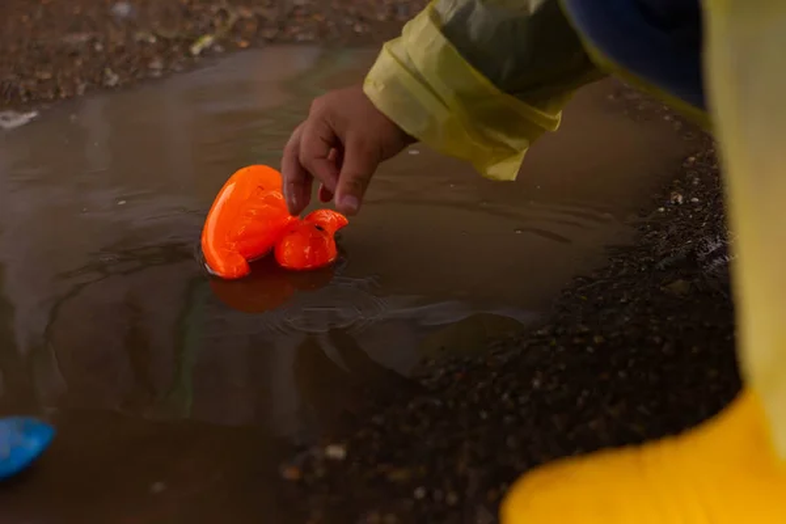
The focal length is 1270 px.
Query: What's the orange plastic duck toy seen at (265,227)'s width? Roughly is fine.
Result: ~68 mm.
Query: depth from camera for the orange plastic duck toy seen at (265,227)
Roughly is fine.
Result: ~789 mm.
